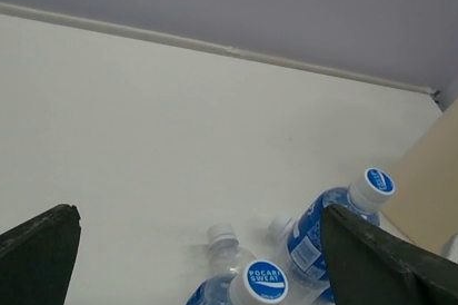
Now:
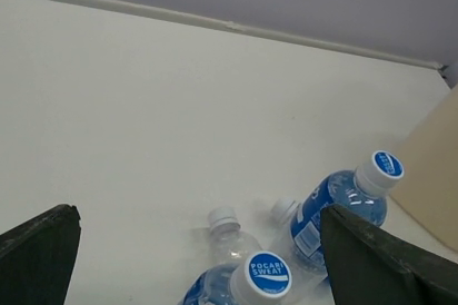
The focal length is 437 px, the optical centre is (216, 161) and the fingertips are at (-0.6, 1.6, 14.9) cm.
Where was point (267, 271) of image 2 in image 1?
[264, 278]
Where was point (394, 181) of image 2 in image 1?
[385, 197]
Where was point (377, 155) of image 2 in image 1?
[369, 172]
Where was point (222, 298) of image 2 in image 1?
out of view
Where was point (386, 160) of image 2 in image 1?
[378, 177]
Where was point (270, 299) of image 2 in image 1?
out of view
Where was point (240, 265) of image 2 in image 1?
[239, 273]
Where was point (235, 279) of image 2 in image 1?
[234, 287]
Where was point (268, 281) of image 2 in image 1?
[265, 287]
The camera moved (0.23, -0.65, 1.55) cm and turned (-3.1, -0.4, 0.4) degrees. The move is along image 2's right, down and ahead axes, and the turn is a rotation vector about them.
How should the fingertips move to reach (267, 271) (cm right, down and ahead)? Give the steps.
Match in image 1: (264, 278)
Lens distortion: small
Without the rotation = (264, 278) rotated by (3.1, 0.4, -0.4) degrees = (267, 253)
Disparity in y = 253 − 271 = -18 px
Pixels from centre = 253 − 161 = 92 px
Depth = (focal length × move down − pixels from centre × move ahead) / disparity = (437 × (-0.65) − 92 × 1.55) / (-18) = (-284.05 − 142.6) / (-18) = -426.65 / (-18) = 23.7 cm
Right of the camera = (x − centre x) × depth / focal length = (267 − 216) × 23.7 / 437 = 2.8 cm
Down from the camera = (y − centre y) × depth / focal length = (271 − 161) × 23.7 / 437 = 6.0 cm
From the fingertips = (right, down, depth) − fingertips = (2.8, 6.0, 23.7) − (-0.6, 1.6, 14.9) = (3.4, 4.4, 8.8) cm
Between the fingers? no
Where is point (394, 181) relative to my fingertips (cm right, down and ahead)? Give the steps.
Match in image 1: (385, 197)
Lens distortion: small
Without the rotation = (385, 197) rotated by (3.1, 0.4, -0.4) degrees = (388, 172)
Disparity in y = 172 − 181 = -9 px, too small to triangulate
Depth by eye ≈ 33.3 cm
Right of the camera = (x − centre x) × depth / focal length = (394 − 216) × 33.3 / 437 = 13.6 cm
Down from the camera = (y − centre y) × depth / focal length = (181 − 161) × 33.3 / 437 = 1.5 cm
From the fingertips = (right, down, depth) − fingertips = (13.6, 1.5, 33.3) − (-0.6, 1.6, 14.9) = (14.2, -0.1, 18.4) cm
Between the fingers? no
